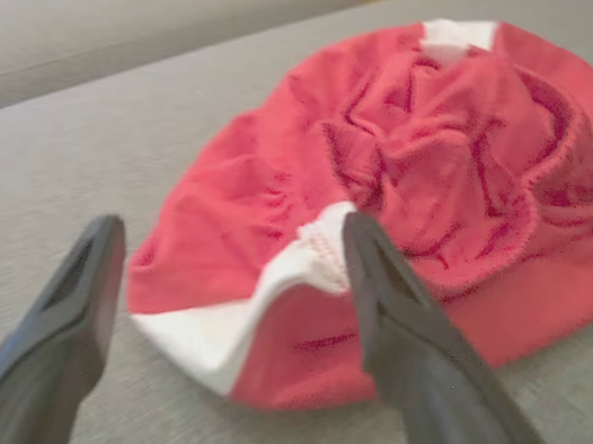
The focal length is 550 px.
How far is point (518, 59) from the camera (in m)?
0.254
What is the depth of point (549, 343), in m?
0.178
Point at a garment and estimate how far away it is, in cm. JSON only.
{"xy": [443, 125], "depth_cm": 18.6}
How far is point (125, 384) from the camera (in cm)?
17.3
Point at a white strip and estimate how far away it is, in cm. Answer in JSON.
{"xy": [449, 37], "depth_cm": 26.0}
